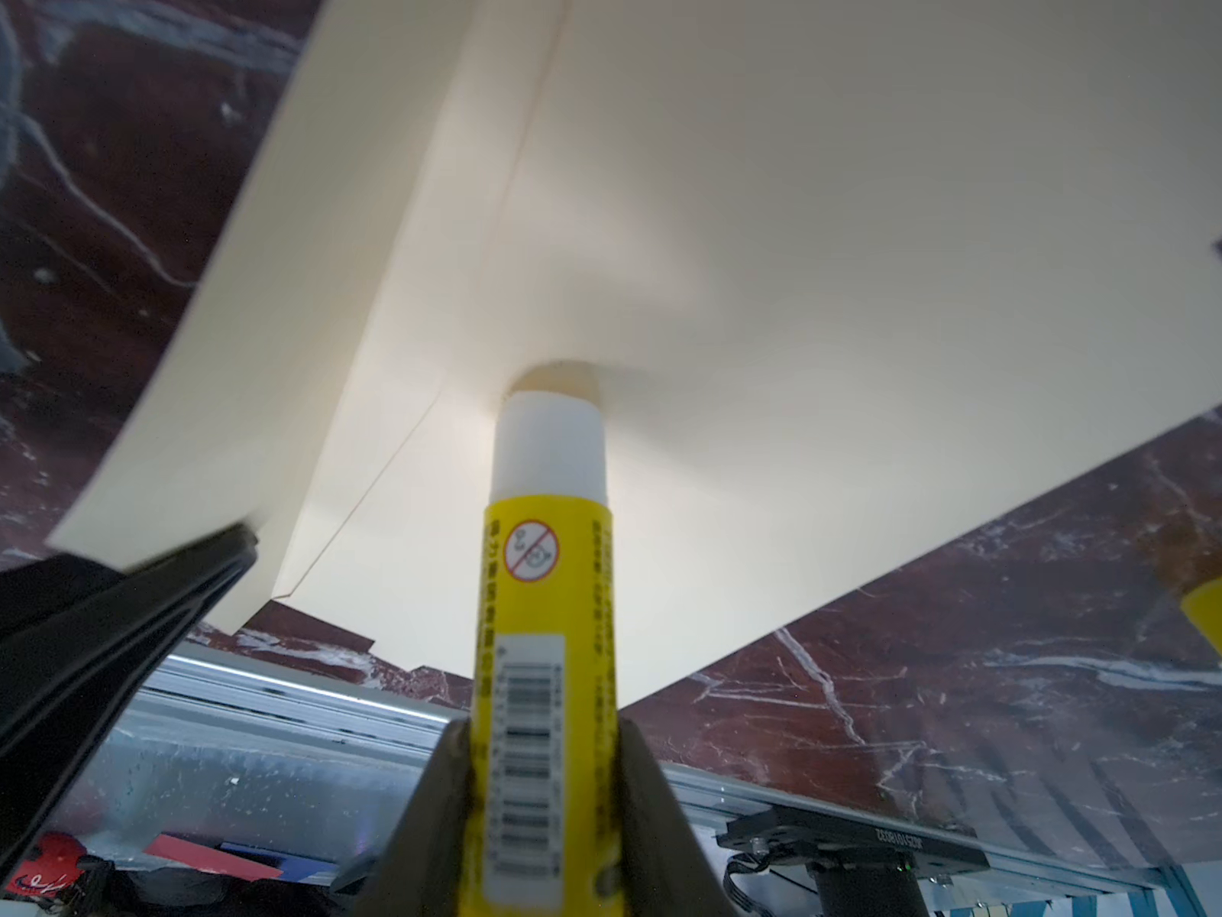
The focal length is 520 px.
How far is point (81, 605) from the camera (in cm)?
8.5
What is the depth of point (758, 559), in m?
0.147
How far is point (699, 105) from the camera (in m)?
0.074
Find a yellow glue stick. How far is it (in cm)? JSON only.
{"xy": [542, 835], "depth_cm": 7.0}
